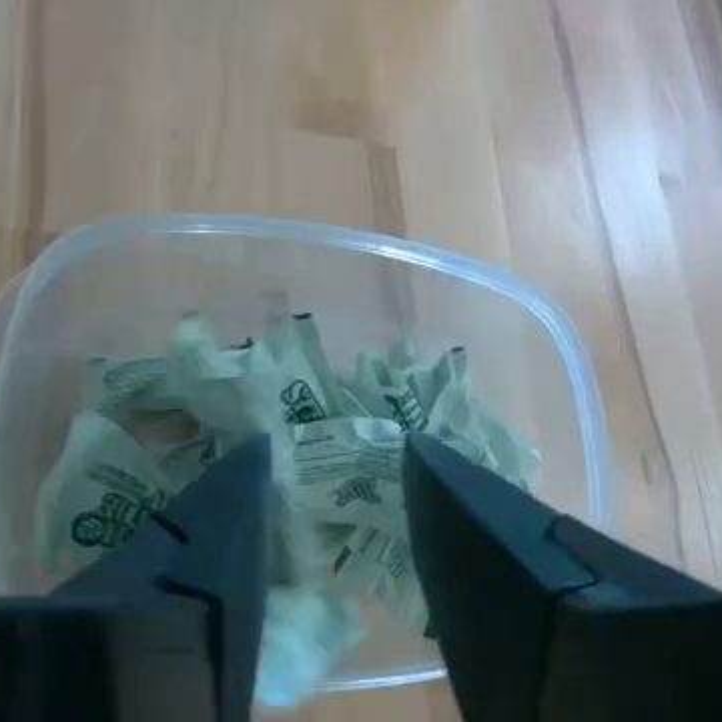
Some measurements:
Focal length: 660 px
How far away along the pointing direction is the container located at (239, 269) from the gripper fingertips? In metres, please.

About 0.095 meters.

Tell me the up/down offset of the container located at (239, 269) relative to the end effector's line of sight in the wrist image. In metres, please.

0.012 meters up.

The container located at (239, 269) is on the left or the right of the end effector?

Left.

